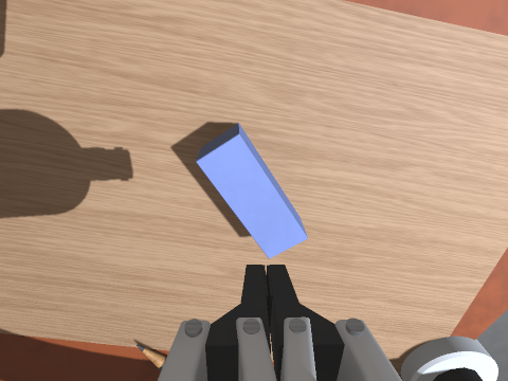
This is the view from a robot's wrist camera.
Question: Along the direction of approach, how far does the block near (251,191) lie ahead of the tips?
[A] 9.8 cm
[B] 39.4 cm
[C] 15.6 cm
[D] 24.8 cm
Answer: A

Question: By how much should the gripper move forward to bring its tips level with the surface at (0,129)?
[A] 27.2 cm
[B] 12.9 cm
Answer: B

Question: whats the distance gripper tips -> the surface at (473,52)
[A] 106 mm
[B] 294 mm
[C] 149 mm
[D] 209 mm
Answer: D

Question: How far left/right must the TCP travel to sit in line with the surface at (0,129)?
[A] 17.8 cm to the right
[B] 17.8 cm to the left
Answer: B

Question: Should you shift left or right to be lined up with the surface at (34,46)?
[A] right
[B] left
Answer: B

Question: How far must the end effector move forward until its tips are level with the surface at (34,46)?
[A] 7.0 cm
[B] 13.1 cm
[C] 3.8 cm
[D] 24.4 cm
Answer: B

